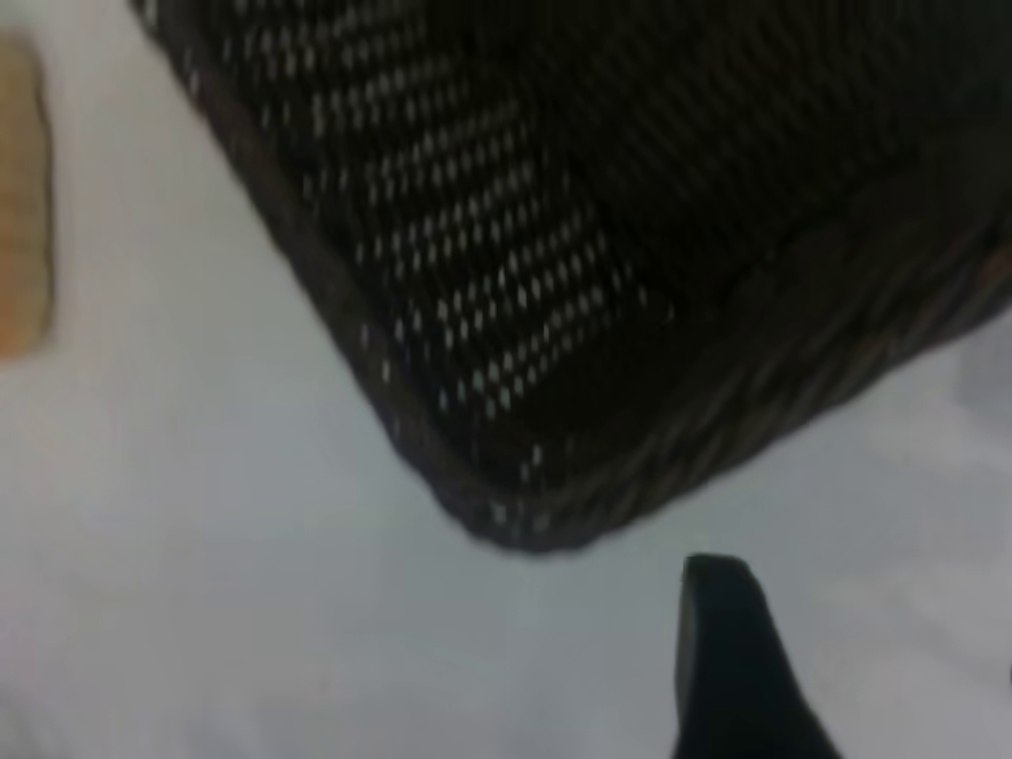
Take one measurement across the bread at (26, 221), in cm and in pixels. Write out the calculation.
True span ≈ 14.6 cm
Edge pixels: (26, 41), (26, 350)
Apparent span = 350 - 41 = 309 px
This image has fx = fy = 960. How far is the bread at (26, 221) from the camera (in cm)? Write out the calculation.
Distance = focal length * true span / apparent span = 960 * 14.6 / 309 = 45.4 cm
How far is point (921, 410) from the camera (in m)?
0.260
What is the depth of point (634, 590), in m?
0.321
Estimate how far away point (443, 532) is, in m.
0.363
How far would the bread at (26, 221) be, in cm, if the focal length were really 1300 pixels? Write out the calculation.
Distance = focal length * true span / apparent span = 1300 * 14.6 / 309 = 61.4 cm
